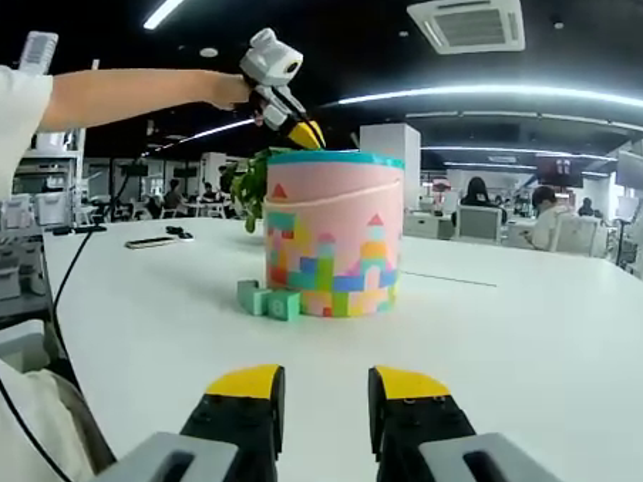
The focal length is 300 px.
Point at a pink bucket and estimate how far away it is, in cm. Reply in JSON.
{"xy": [332, 235], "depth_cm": 35.1}
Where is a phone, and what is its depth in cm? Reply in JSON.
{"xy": [151, 242], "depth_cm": 82.2}
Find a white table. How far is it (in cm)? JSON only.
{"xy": [548, 340], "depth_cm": 25.0}
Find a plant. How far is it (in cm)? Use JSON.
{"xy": [251, 184], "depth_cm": 83.9}
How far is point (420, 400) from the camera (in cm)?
8.0
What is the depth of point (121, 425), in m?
0.136
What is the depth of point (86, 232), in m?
1.097
